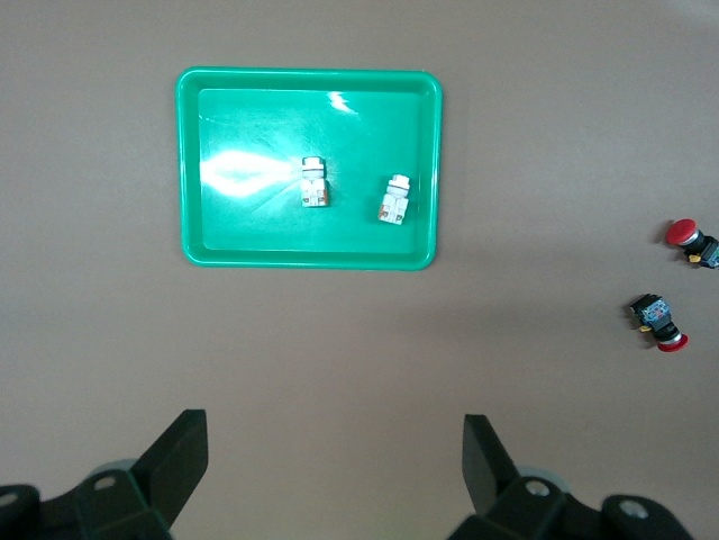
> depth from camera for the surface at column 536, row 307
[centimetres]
approx. 62.0 cm
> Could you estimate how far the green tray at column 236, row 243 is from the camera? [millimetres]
approx. 601 mm
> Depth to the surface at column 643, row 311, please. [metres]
approx. 0.595 m
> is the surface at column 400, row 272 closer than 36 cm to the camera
no
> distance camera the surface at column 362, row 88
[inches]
approx. 22.2 in
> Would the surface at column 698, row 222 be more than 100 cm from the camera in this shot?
no
